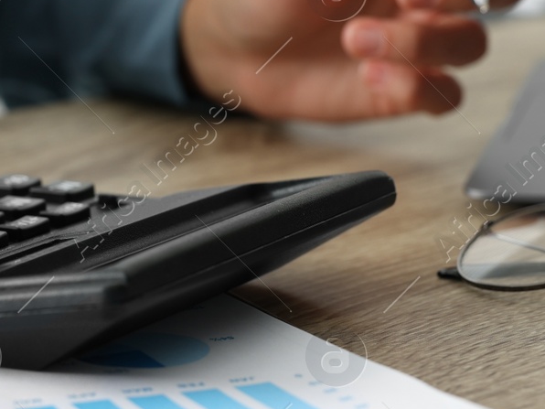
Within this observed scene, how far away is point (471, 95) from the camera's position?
931 mm

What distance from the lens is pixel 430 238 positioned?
602 millimetres

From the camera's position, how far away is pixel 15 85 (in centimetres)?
109

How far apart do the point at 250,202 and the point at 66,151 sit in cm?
29

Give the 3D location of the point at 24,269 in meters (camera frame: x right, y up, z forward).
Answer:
(-0.08, -0.02, 0.42)

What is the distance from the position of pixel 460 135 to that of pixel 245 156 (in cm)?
15

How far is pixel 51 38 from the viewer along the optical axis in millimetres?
998

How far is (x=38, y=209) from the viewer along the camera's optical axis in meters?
0.51

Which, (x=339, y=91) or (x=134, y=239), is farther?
(x=339, y=91)

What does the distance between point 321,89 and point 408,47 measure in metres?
0.07

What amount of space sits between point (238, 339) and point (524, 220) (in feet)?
0.62

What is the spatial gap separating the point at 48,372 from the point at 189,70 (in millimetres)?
504

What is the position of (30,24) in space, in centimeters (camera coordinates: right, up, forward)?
(-20, 15, 101)

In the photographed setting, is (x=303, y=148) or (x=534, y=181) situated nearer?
(x=534, y=181)

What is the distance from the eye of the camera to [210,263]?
0.42m

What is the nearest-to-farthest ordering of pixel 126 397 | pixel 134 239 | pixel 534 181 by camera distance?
pixel 126 397
pixel 134 239
pixel 534 181

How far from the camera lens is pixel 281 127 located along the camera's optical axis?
850mm

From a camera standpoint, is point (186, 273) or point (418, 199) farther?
point (418, 199)

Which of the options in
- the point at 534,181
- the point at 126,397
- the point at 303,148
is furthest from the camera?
the point at 303,148

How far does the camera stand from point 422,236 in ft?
1.98

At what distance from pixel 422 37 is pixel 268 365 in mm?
406

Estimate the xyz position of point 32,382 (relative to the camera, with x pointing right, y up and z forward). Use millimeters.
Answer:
(-75, -55, 391)

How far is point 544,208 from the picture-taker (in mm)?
585
